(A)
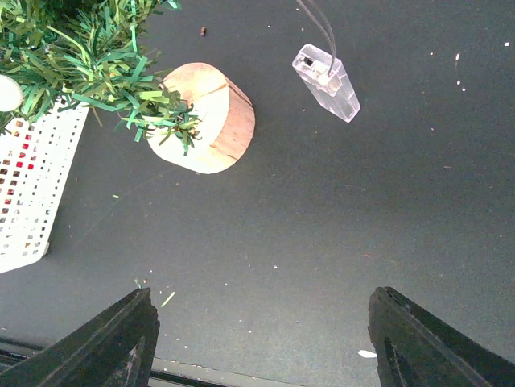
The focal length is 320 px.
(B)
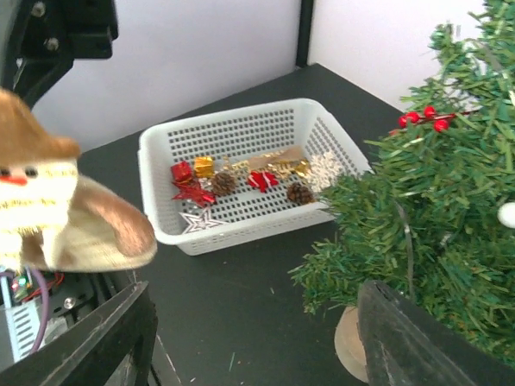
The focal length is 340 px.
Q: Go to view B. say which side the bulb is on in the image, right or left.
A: right
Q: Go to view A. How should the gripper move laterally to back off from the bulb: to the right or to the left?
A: right
